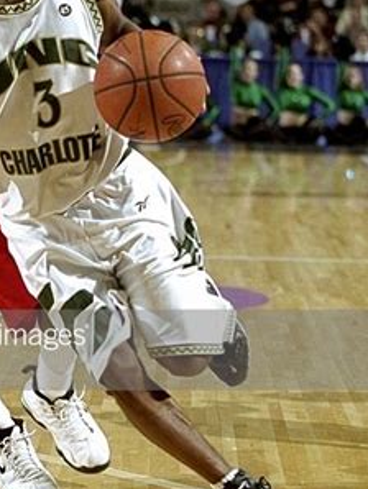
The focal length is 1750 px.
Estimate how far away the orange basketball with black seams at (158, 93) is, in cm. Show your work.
Endpoints: (93, 86), (209, 87)
Real size ≈ 28.4 cm
Size in pixels = √((209 − 93)² + (87 − 86)²) = 116 px
Distance = focal length × real size / size in pixels = 1750 × 28.4 / 116 = 428.4 cm
